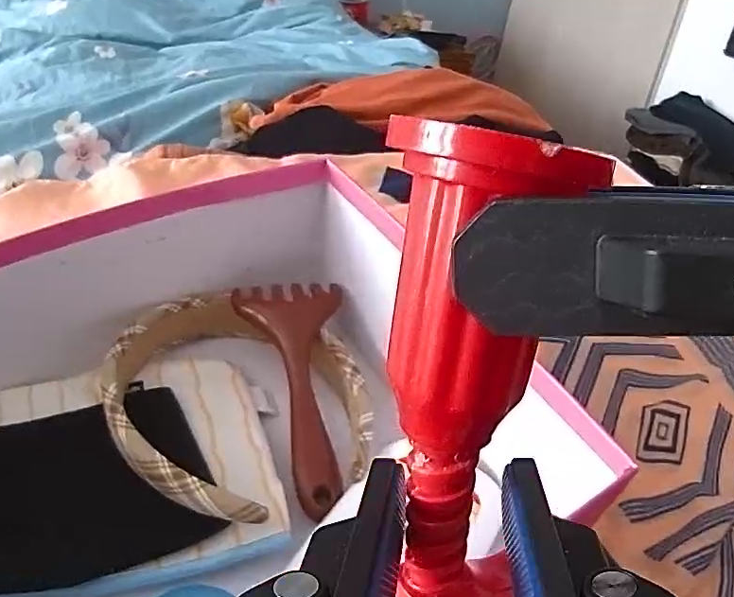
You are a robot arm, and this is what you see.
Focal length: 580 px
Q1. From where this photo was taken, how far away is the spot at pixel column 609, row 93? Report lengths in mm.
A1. I'd say 1868mm.

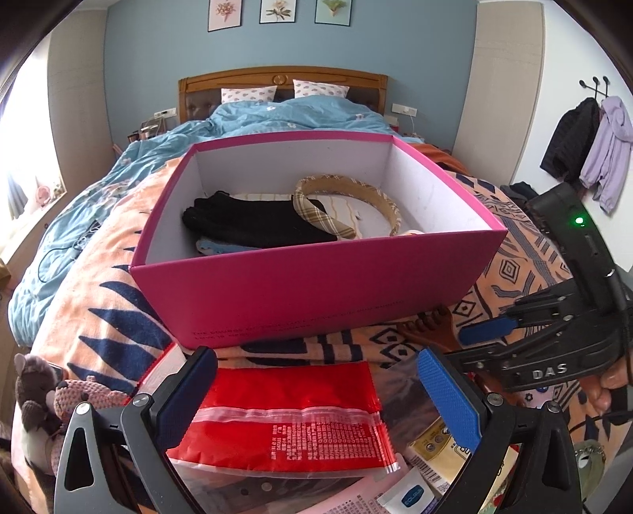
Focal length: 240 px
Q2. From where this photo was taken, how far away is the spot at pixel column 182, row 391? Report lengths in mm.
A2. I'd say 72mm.

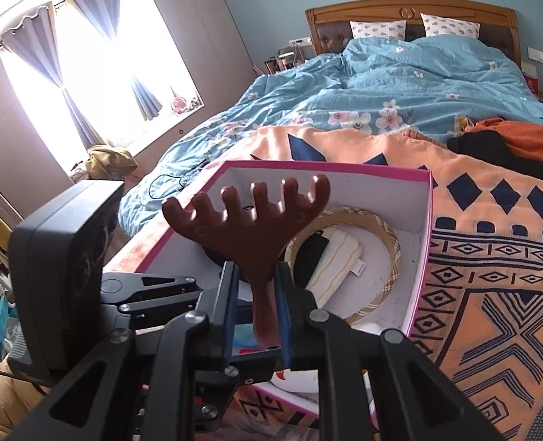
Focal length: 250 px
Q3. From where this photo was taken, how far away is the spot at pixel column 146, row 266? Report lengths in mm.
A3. I'd say 281mm.

